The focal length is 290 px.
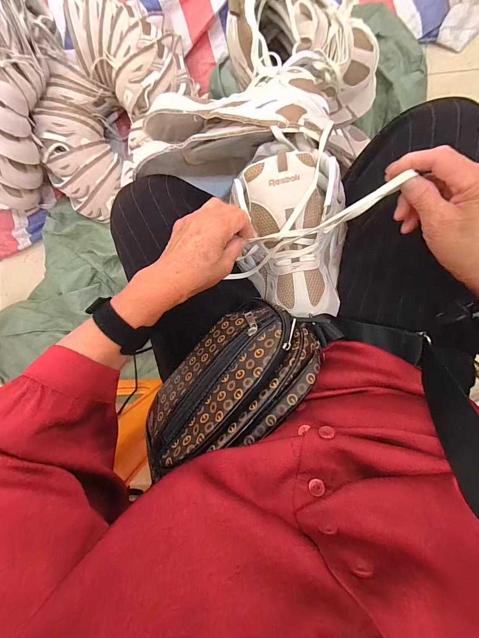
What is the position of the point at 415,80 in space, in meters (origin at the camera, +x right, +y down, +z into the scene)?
(0.418, -0.568, 0.695)

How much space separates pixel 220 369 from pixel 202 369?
0.027m

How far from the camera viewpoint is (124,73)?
64.8cm

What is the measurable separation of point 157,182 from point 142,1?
2.365ft

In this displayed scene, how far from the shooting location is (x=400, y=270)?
35.4 centimetres

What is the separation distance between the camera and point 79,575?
17.0cm

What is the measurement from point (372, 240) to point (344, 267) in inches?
2.27

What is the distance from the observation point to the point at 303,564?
159 mm

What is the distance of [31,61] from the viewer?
0.619 metres

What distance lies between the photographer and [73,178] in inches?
27.97

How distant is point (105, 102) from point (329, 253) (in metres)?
0.745

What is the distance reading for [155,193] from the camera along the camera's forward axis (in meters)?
0.361

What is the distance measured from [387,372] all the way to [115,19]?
0.885m

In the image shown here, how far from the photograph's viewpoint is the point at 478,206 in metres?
0.238

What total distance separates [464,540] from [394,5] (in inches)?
43.57

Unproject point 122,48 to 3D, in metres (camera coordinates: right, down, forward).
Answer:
(-0.257, -0.595, 0.641)

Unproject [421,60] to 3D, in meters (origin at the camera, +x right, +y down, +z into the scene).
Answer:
(0.433, -0.615, 0.694)

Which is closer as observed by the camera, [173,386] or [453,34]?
[173,386]

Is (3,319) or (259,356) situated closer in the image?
(259,356)

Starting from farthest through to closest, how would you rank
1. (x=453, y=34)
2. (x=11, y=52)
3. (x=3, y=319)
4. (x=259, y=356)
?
(x=3, y=319)
(x=453, y=34)
(x=11, y=52)
(x=259, y=356)

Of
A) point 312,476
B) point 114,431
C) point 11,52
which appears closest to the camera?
point 312,476

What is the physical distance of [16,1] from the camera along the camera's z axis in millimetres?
633

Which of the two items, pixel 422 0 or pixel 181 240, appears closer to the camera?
pixel 181 240
